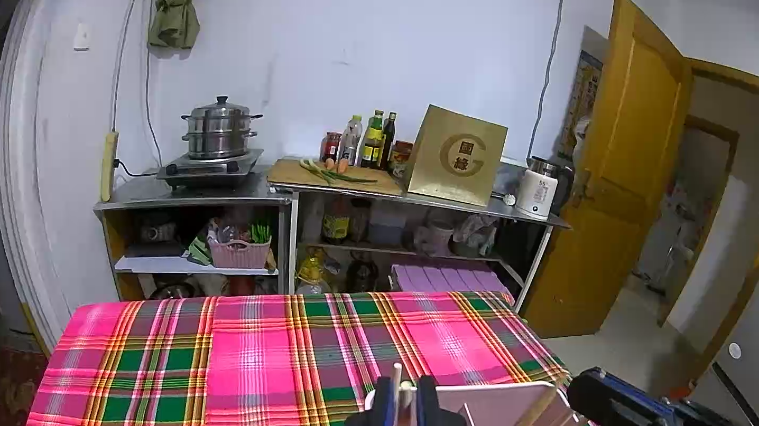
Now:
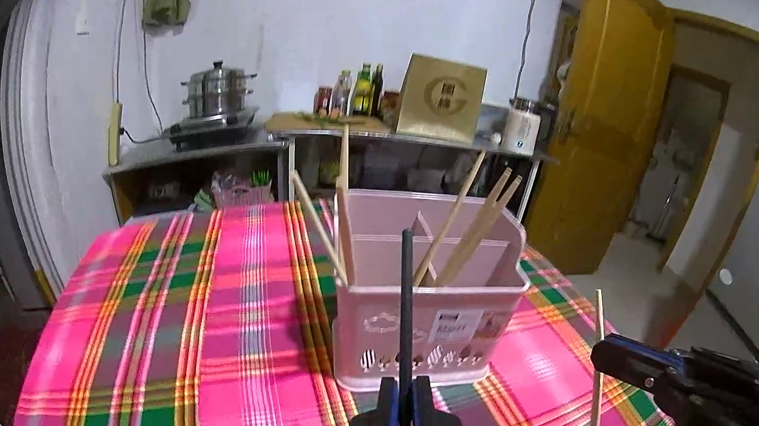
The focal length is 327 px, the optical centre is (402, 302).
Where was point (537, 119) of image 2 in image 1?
[554, 182]
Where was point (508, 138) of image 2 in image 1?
[523, 201]
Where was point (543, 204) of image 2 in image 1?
[552, 270]
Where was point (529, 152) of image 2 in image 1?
[544, 217]
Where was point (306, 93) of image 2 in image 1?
[314, 138]
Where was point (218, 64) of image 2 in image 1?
[221, 99]
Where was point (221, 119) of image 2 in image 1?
[221, 163]
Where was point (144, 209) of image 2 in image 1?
[136, 250]
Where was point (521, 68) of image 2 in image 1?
[537, 122]
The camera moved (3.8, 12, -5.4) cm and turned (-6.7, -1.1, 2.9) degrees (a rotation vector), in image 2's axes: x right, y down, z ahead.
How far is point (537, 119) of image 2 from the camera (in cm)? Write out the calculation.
In image 1: (554, 182)
Lens distortion: too large to triangulate
Estimated depth ≈ 108.0 cm
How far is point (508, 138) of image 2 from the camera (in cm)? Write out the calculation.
In image 1: (523, 201)
Lens distortion: too large to triangulate
Estimated depth ≈ 116.8 cm
